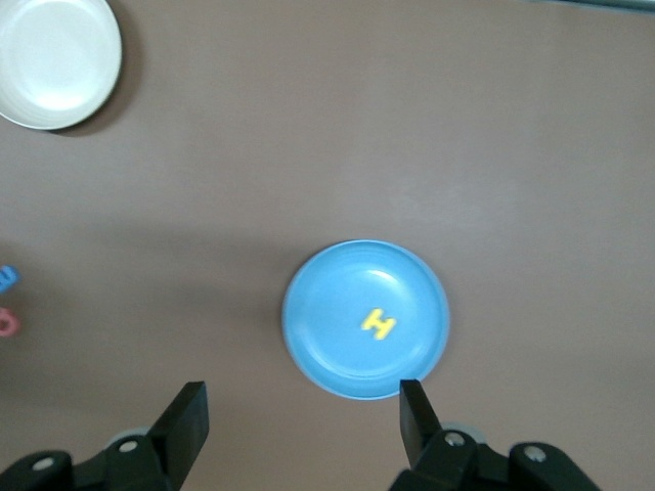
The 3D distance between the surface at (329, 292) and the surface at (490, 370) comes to 227 millimetres.
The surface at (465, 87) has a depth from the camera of 482 millimetres.
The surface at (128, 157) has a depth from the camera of 513 millimetres.
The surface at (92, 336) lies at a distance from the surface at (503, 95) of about 614 millimetres.
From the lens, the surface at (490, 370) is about 496 millimetres away.
